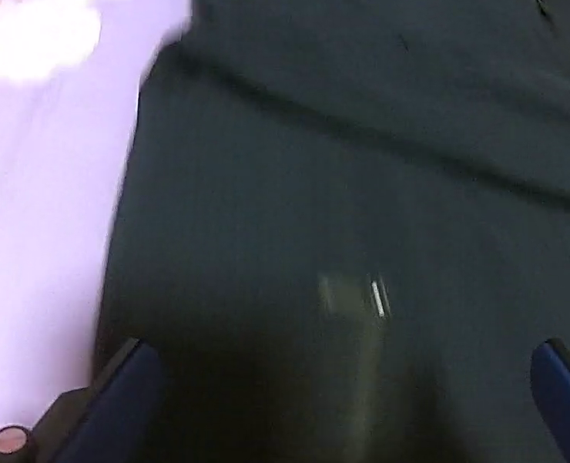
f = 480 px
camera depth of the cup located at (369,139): not visible
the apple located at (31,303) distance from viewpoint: not in frame
